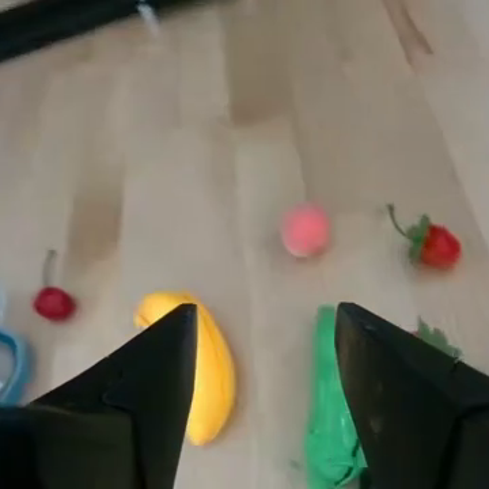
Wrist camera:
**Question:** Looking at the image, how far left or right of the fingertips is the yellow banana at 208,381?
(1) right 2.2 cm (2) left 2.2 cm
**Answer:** (2) left 2.2 cm

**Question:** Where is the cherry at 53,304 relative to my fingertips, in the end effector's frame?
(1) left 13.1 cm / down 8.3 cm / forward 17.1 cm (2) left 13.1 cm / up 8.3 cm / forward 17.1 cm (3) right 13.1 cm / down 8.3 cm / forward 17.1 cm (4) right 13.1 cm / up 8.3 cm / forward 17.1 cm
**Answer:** (1) left 13.1 cm / down 8.3 cm / forward 17.1 cm

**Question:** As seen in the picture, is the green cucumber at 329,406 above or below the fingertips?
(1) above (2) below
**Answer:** (2) below

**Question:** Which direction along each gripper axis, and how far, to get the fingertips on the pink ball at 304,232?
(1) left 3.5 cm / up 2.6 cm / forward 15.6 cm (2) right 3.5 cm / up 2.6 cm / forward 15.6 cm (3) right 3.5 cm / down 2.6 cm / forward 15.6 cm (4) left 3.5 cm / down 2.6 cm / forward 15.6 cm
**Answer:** (3) right 3.5 cm / down 2.6 cm / forward 15.6 cm

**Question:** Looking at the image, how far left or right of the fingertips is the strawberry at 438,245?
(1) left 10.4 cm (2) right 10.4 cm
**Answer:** (2) right 10.4 cm

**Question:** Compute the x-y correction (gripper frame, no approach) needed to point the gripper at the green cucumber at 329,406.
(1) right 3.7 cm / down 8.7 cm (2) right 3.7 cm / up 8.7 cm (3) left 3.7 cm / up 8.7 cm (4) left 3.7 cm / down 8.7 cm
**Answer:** (1) right 3.7 cm / down 8.7 cm

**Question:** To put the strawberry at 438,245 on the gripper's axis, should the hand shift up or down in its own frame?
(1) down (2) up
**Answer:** (1) down

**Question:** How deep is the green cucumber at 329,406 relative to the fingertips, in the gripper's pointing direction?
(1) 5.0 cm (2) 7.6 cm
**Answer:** (2) 7.6 cm

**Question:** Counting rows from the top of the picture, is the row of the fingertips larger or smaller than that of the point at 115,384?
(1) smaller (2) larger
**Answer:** (1) smaller

